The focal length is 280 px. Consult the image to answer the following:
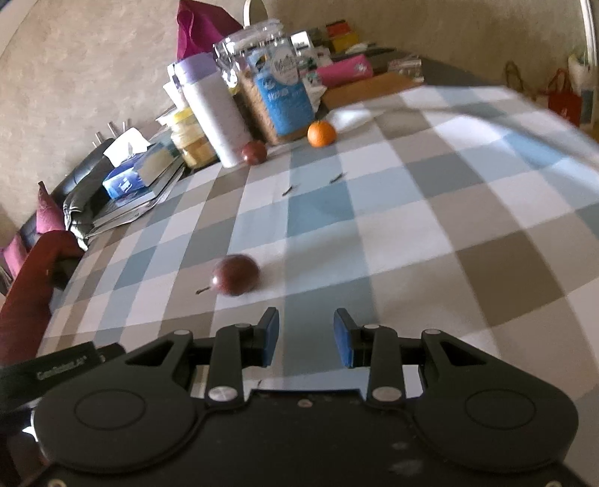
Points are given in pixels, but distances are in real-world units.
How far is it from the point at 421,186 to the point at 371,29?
1411 mm

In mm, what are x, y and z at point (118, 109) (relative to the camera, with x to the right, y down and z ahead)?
(-1208, -878, 1337)

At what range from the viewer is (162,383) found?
5.4 cm

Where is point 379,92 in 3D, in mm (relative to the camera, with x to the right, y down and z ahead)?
(125, -264, 419)

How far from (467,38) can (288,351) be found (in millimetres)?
1805

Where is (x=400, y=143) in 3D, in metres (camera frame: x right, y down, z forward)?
(0.113, -0.124, 0.309)

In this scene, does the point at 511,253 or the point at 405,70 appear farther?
the point at 405,70

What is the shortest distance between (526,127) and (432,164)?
0.545ft

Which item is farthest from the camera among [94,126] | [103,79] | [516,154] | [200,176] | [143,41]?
[94,126]

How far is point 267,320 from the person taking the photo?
0.116 metres

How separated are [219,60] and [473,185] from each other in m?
0.360

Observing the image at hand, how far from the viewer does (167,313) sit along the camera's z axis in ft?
0.795

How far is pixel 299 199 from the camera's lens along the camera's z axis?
0.295 metres

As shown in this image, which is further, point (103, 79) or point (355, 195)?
point (103, 79)

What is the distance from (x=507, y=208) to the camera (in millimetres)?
187

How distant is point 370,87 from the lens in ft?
1.476

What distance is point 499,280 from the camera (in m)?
0.152

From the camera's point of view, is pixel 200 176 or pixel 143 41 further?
pixel 143 41

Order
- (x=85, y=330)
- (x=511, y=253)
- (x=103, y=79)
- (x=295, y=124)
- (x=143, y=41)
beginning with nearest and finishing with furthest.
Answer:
(x=511, y=253)
(x=85, y=330)
(x=295, y=124)
(x=143, y=41)
(x=103, y=79)

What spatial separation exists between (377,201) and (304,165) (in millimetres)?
134

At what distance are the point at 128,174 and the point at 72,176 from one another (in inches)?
64.77

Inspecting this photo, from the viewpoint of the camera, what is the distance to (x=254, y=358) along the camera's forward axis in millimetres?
91

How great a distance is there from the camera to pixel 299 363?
0.166 m
